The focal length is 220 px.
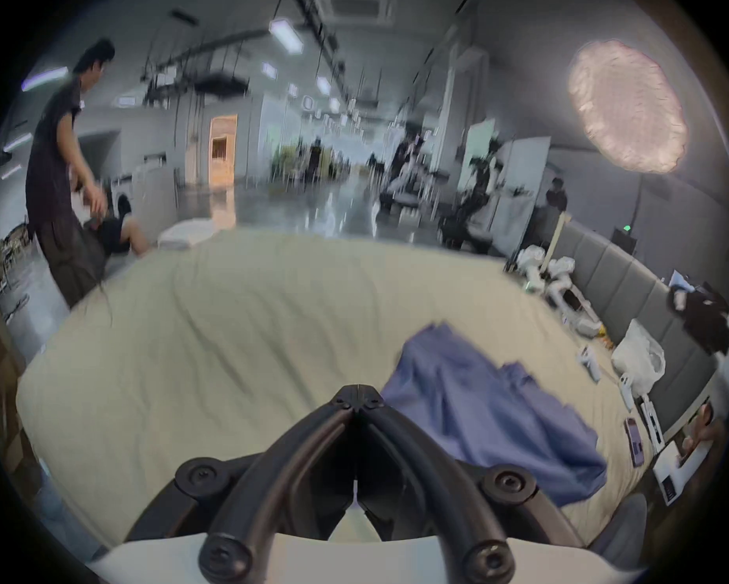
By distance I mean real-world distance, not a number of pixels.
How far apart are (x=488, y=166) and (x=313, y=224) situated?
233.3 cm

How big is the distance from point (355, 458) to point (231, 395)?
0.287 metres

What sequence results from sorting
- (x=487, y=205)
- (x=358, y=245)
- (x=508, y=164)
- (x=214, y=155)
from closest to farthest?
(x=358, y=245)
(x=508, y=164)
(x=487, y=205)
(x=214, y=155)

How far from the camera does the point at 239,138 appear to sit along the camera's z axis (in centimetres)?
483.9

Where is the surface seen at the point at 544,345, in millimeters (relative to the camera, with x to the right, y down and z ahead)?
(522, 153, 495)

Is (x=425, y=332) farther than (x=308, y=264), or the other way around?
(x=308, y=264)

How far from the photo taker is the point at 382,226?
3.116m

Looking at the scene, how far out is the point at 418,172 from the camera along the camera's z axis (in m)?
3.711

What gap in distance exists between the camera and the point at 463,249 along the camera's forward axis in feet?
8.226

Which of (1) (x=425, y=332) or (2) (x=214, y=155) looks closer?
(1) (x=425, y=332)

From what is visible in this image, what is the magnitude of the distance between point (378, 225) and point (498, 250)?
181.7 cm

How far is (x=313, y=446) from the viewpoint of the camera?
0.063 m

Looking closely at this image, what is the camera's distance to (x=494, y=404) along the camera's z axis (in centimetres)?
32.9

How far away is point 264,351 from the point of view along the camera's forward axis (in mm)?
363

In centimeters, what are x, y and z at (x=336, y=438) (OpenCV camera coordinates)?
(-1.1, 5.6, 7.3)

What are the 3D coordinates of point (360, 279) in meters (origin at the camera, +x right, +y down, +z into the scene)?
(-0.012, -0.038, 0.643)

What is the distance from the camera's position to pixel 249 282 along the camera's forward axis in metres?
0.541

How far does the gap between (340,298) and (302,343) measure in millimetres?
177

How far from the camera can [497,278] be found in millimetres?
841

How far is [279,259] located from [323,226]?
7.546ft

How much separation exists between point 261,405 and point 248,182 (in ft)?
23.118

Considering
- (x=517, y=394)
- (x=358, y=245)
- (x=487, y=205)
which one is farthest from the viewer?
(x=487, y=205)

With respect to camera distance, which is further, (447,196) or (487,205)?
(447,196)
